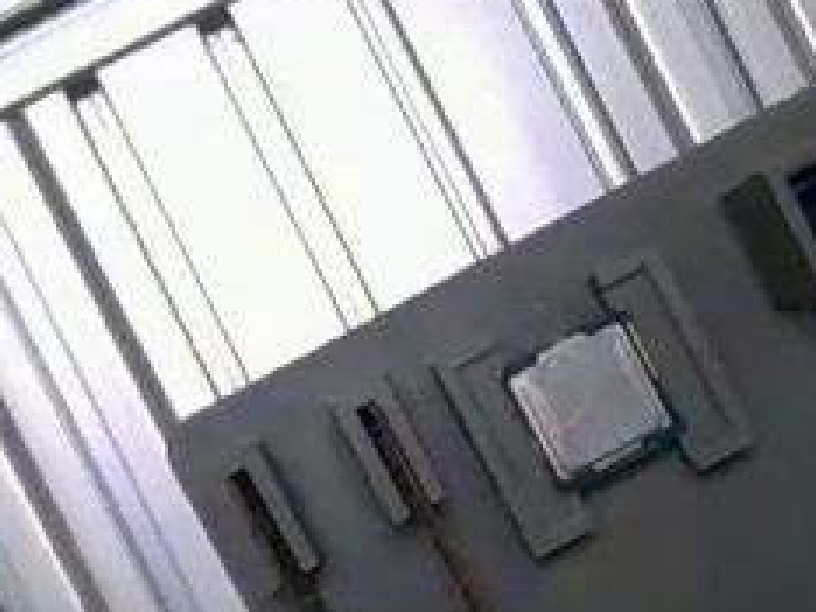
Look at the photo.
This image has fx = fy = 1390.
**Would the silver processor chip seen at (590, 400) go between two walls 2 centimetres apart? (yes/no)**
no

